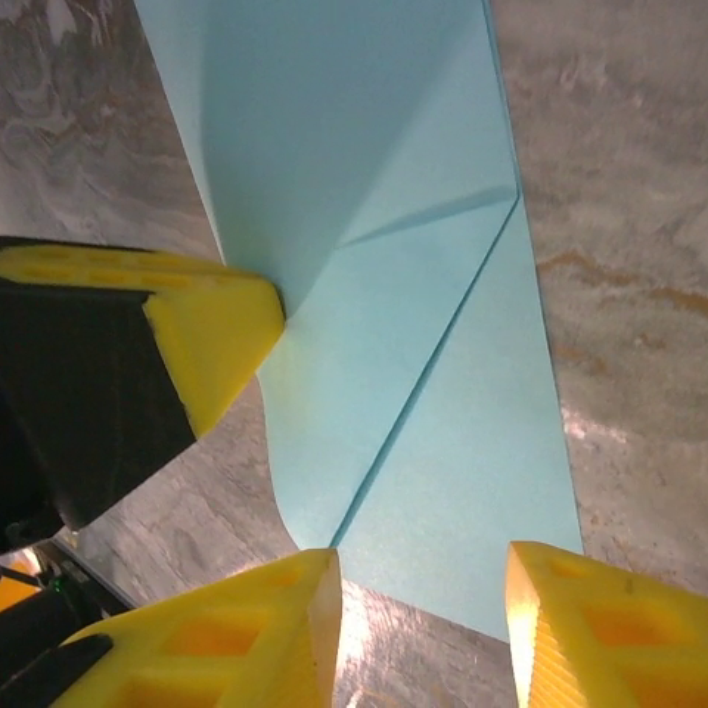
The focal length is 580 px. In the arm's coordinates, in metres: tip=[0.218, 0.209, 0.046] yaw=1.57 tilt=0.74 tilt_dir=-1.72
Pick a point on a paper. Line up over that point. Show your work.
Paper: pixel (345, 129)
Going straight down, the gripper lands at: (534, 486)
Offset right in the image ≈ -0.047 m
Offset up in the image ≈ 0.069 m
Image right, in the arm's axes = (cos(yaw), sin(yaw)) = (cos(1.57), sin(1.57)) = (0.001, 1.000)
Image up, in the arm's axes = (-sin(yaw), cos(yaw)) = (-1.000, 0.001)
Move = offset right · image right + offset up · image up = -0.047 · (0.001, 1.000) + 0.069 · (-1.000, 0.001) = (-0.069, -0.047) m
Goal = tip + move = (0.218, 0.209) + (-0.069, -0.047) = (0.149, 0.162) m
Length of the move = √((-0.069)² + (-0.047)²) = 0.083 m
Lined up to begin with (within 0.02 m)? 0.083 ≥ 0.02, so no
